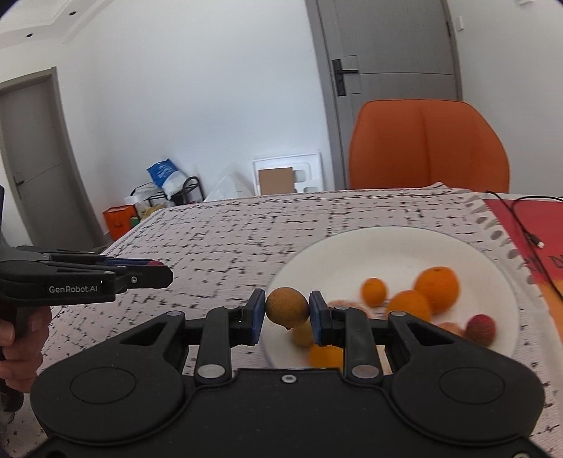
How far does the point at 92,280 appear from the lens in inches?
4.81

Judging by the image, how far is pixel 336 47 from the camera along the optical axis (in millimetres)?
1255

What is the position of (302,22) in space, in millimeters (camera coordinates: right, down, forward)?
(82, -1275, 1211)

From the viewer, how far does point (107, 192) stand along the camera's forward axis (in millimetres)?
2210

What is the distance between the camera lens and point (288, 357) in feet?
0.532

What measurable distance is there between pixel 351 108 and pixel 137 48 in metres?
1.742

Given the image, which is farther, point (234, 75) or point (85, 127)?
point (85, 127)

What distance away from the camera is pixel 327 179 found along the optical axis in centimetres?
169.4

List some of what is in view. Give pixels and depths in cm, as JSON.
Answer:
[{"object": "red lychee", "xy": [481, 329], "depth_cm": 13.7}, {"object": "tan round fruit", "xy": [286, 305], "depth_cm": 12.2}, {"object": "white plate", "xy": [351, 253], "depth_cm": 25.9}]

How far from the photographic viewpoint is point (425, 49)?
1.118 m

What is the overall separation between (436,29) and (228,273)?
68.60 inches

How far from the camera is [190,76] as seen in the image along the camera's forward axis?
152.6cm

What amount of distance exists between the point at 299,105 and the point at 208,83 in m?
0.660

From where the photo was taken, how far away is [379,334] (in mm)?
85

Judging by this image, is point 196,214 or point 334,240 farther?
point 196,214

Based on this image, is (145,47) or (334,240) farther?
(145,47)

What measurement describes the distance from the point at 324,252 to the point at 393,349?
18.3cm

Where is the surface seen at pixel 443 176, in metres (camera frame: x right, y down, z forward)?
(0.431, -0.158, 0.634)
